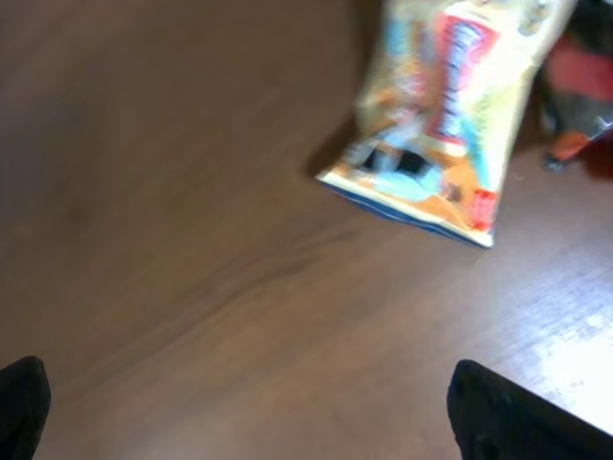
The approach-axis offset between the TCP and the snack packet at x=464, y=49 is 24 cm.
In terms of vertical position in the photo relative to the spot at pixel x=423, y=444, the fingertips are further up.
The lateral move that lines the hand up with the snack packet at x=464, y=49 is 15 cm right.
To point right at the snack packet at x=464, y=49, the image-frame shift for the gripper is up.
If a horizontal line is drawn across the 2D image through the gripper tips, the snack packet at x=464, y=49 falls above it.
